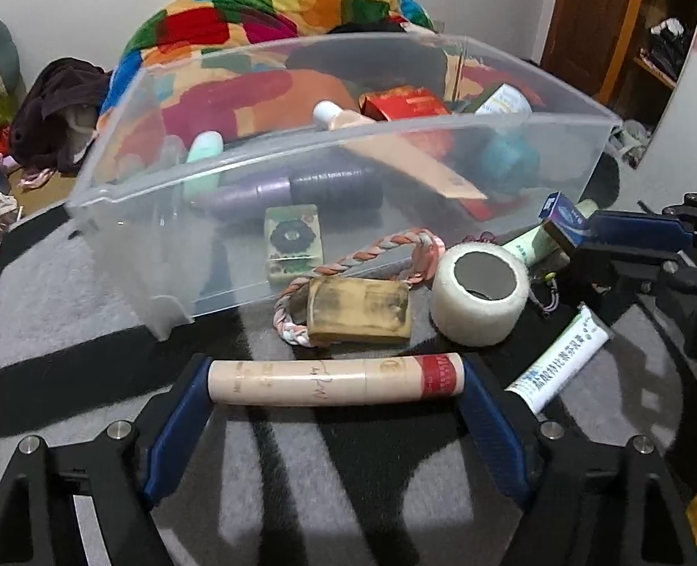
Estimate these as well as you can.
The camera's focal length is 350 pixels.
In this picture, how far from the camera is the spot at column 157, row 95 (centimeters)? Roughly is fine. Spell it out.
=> eighteen centimetres
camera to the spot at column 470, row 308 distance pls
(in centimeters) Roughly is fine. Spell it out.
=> twelve centimetres
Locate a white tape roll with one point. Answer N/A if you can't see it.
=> column 479, row 294
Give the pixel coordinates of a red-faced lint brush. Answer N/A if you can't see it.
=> N/A
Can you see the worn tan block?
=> yes
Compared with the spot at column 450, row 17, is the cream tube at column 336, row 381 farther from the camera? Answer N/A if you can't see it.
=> no
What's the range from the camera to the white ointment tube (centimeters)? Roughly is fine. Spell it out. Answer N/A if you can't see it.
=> twelve centimetres
